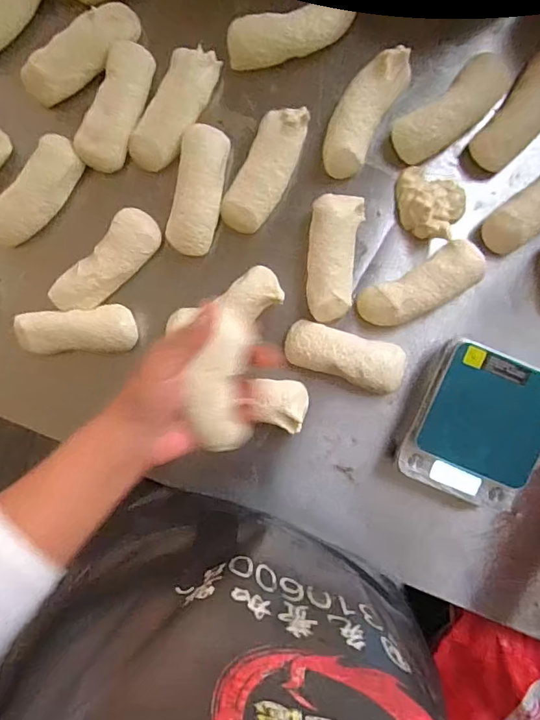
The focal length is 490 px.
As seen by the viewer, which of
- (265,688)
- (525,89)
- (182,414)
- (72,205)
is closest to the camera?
(265,688)

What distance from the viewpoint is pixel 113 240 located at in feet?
1.411

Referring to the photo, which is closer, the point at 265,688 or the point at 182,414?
the point at 265,688

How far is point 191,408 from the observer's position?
33.6 cm

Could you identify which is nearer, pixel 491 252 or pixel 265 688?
pixel 265 688

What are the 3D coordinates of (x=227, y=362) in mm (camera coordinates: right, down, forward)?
(-29, 2, 336)

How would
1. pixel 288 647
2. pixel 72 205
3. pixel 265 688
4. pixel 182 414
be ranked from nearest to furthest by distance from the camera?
pixel 265 688, pixel 288 647, pixel 182 414, pixel 72 205

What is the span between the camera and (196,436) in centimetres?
34.3

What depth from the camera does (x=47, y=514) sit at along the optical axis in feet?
1.002

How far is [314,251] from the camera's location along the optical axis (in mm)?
431

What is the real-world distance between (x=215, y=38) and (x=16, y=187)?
0.244 m

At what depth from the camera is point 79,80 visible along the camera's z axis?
442 millimetres

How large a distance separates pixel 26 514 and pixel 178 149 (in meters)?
0.316

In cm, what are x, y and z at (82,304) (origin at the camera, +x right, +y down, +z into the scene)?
(-16.6, -4.9, 43.6)

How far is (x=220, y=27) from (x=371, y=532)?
0.517 metres

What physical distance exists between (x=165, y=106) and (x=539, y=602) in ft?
1.912

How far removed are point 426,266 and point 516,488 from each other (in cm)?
20.3

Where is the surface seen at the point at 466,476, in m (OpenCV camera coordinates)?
(0.171, 0.102, 0.429)

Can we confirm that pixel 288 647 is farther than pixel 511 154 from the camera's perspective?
No

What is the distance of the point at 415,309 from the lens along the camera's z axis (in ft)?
1.393

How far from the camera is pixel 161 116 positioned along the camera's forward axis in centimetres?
42.5

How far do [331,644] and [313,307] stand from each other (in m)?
0.264

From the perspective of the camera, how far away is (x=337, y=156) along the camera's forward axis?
42.9 centimetres
